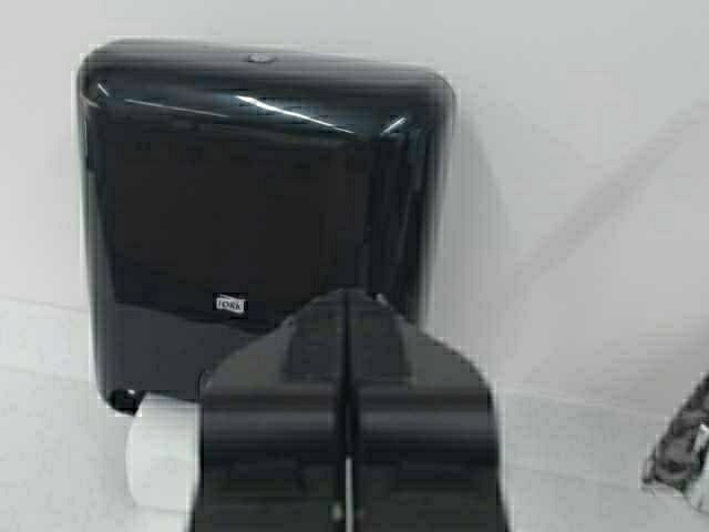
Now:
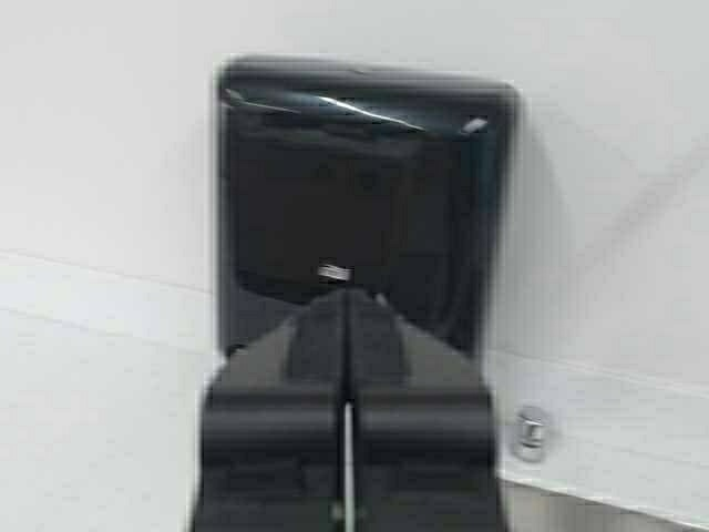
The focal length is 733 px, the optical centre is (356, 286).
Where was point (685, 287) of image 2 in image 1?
[639, 297]
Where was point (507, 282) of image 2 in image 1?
[444, 295]
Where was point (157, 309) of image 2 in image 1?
[46, 335]
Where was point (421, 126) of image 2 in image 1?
[339, 126]
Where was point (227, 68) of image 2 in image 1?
[94, 60]
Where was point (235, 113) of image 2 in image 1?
[104, 113]
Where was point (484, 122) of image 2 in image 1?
[410, 120]
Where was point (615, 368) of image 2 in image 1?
[564, 387]
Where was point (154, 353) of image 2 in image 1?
[44, 385]
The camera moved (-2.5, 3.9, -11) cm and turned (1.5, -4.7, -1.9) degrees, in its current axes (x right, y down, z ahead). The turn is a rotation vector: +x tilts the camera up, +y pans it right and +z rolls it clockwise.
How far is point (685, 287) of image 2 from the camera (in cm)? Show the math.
In image 1: (639, 297)
Lens distortion: small
Without the rotation = (639, 297) rotated by (-1.5, 4.7, 1.9) degrees = (710, 328)
Parallax in y = 328 - 287 = 41 px
Pixels from centre = 328 - 286 = 42 px
Depth = (focal length * move down - pixels from centre * move ahead) / parallax = (733 * 3.9 - 42 * (-11)) / 41 = (2858.7 - (-462)) / 41 = 3320.7 / 41 = 81.0 cm
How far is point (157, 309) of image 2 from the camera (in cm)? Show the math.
In image 1: (46, 335)
Lens distortion: small
Without the rotation = (46, 335) rotated by (-1.5, 4.7, 1.9) degrees = (112, 343)
Parallax in x = 112 - 157 = -45 px
Pixels from centre = 112 - 356 = -244 px
Depth = (focal length * move right - pixels from centre * move ahead) / parallax = (733 * (-2.5) - (-244) * (-11)) / (-45) = (-1832.5 - 2684) / (-45) = -4516.5 / (-45) = 100.4 cm
